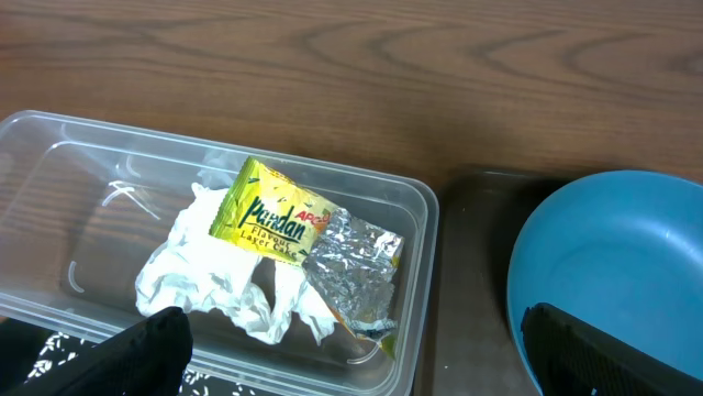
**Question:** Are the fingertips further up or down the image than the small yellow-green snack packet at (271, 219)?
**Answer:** The fingertips are further down in the image.

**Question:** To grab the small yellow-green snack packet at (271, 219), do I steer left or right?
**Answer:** Left!

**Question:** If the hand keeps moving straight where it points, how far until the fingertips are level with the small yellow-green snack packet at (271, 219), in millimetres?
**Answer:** Roughly 139 mm ahead of the tips.

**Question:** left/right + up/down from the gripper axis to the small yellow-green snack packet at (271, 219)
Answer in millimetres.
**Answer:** You'd move 55 mm left and 47 mm down.

